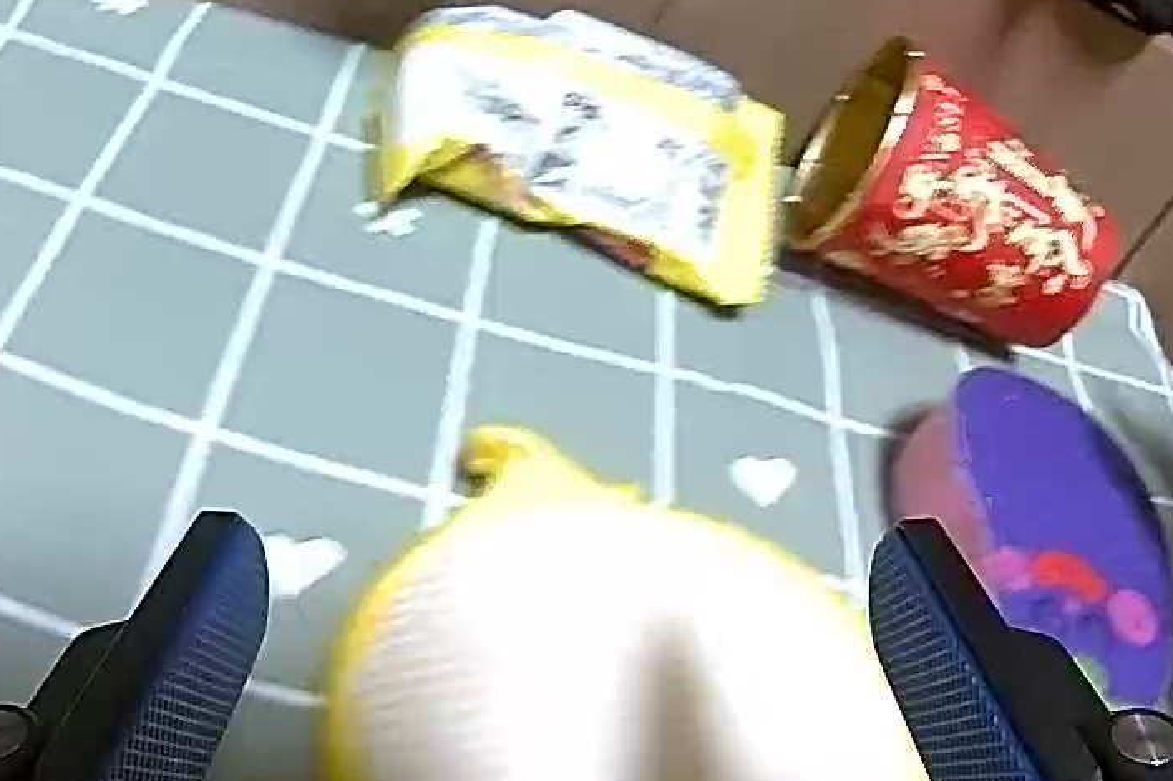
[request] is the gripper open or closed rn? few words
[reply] Open, jaws wide apart
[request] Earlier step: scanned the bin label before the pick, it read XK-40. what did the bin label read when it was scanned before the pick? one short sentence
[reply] The bin label read XK-40.
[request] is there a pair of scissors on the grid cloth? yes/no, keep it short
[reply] No, no scissors visible
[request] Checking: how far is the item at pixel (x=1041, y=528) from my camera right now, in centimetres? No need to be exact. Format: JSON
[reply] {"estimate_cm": 20}
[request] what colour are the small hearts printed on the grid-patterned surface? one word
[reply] White
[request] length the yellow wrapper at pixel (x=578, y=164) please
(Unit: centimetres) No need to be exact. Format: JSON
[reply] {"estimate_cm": 11}
